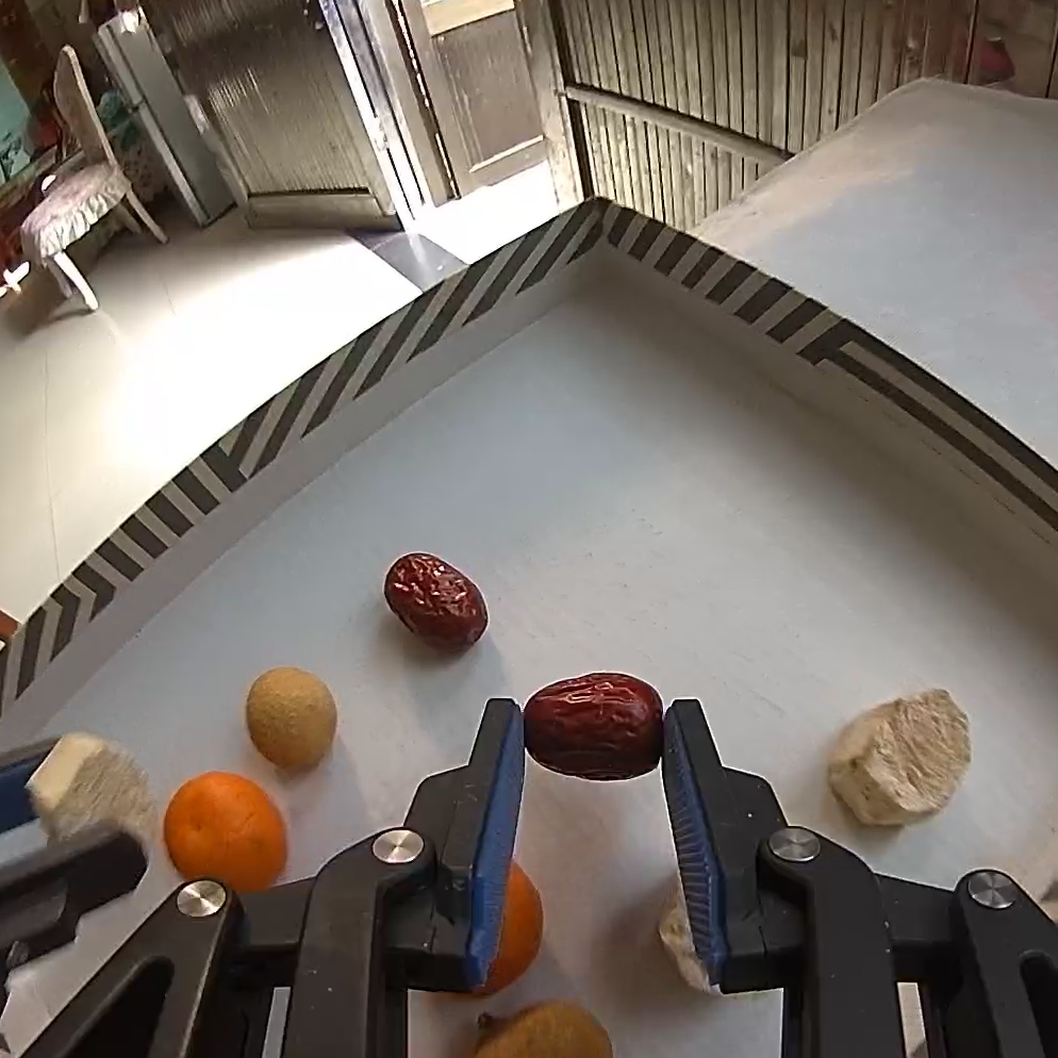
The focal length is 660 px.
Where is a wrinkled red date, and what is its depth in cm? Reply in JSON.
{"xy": [591, 726], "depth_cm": 11.9}
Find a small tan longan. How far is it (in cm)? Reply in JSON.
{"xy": [292, 717], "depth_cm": 13.9}
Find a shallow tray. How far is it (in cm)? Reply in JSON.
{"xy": [979, 428], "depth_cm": 13.7}
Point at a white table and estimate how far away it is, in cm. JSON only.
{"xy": [1001, 247], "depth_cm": 21.7}
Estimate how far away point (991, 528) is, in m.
0.147
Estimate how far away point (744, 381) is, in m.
0.190
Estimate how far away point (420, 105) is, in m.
1.448
